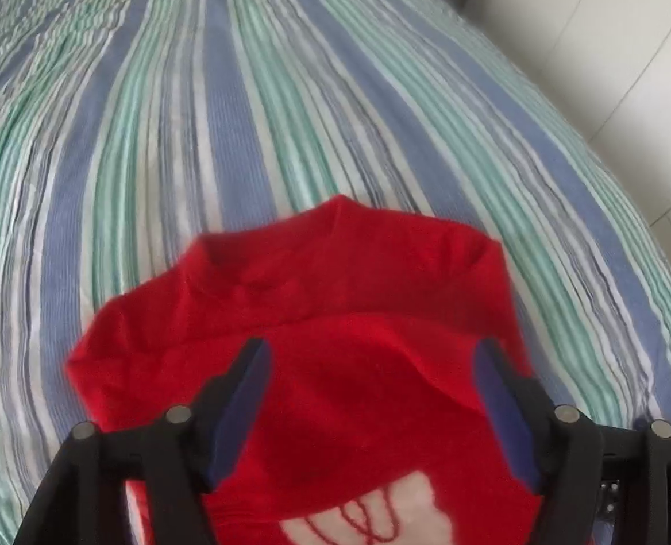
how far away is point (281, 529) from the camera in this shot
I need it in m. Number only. 0.206
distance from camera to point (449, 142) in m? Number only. 0.395
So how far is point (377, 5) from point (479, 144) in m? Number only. 0.459
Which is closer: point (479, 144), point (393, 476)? point (393, 476)
